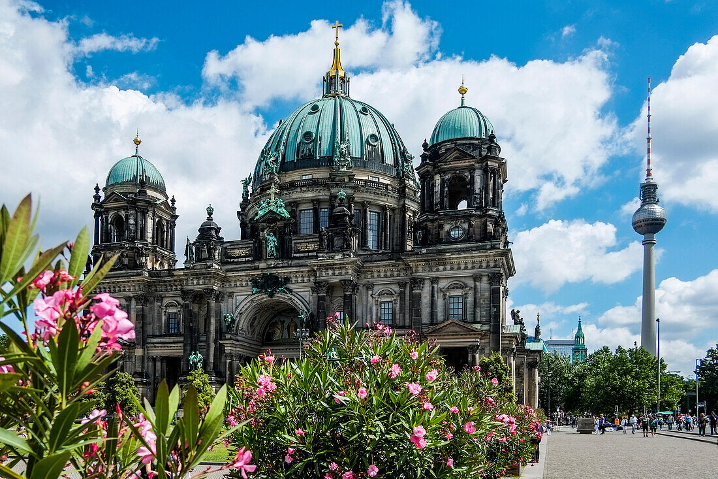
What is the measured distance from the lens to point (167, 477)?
192 inches

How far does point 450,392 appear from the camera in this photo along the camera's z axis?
565 inches

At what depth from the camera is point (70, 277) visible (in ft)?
15.4

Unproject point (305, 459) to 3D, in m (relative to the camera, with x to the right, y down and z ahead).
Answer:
(-0.92, 3.76, 11.64)

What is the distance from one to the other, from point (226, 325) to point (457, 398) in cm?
4704

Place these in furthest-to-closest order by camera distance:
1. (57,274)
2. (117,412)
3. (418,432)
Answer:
(418,432) → (117,412) → (57,274)

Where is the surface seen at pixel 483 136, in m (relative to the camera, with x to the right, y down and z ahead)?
(10.58, -8.73, 57.47)

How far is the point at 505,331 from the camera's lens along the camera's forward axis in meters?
57.0

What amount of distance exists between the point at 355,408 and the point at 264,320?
174 feet

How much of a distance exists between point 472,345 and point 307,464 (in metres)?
40.4

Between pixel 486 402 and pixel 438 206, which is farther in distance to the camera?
pixel 438 206

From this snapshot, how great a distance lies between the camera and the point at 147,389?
2398 inches

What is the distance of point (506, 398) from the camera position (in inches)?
1506

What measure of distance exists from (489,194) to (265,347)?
82.4ft

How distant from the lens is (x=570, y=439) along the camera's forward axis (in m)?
51.1

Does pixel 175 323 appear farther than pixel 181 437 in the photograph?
Yes

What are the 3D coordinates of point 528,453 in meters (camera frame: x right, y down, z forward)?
(6.44, 8.15, 25.84)

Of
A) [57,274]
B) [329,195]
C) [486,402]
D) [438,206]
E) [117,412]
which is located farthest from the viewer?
[329,195]

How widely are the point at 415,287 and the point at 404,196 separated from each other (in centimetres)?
1600

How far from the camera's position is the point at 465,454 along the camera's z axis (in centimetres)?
1282

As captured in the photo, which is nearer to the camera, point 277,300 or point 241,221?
point 277,300

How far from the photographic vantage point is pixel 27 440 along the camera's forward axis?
459 centimetres

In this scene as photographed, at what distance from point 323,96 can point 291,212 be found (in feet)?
56.3
